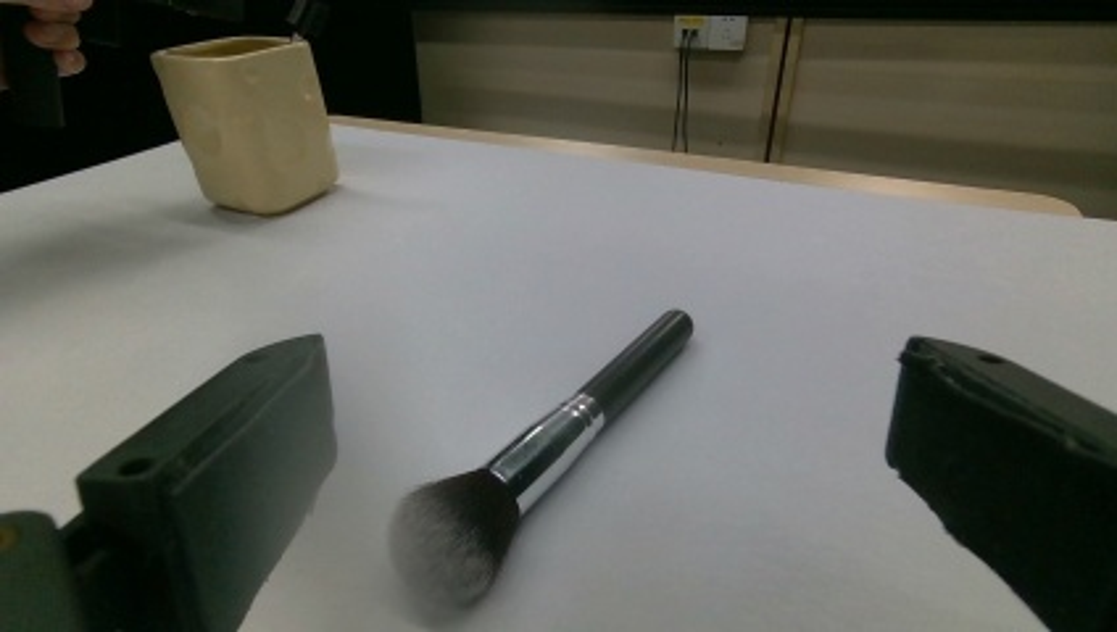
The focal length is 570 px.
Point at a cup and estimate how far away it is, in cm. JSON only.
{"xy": [251, 125], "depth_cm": 37.6}
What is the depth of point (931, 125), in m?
1.307
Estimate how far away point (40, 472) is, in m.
0.217
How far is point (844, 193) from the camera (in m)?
0.413
